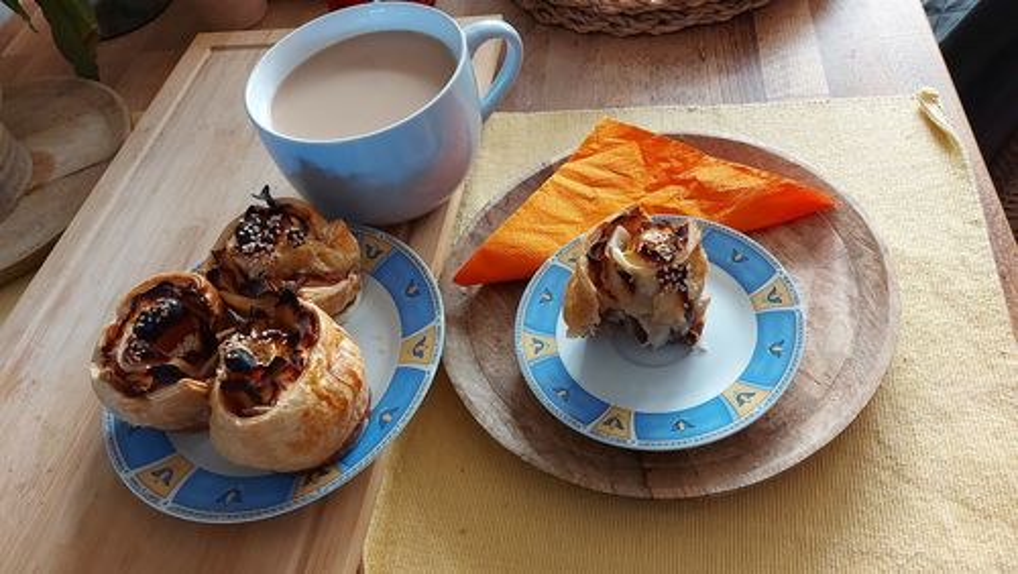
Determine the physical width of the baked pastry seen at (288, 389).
About 8.8 cm.
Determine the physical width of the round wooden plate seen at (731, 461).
About 25.5 cm.
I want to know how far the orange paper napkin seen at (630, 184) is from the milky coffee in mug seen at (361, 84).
About 18.6 cm.
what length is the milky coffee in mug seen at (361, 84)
About 12.0 cm.
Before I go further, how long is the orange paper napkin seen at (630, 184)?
About 23.9 cm.
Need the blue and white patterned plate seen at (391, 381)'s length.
About 19.4 cm.
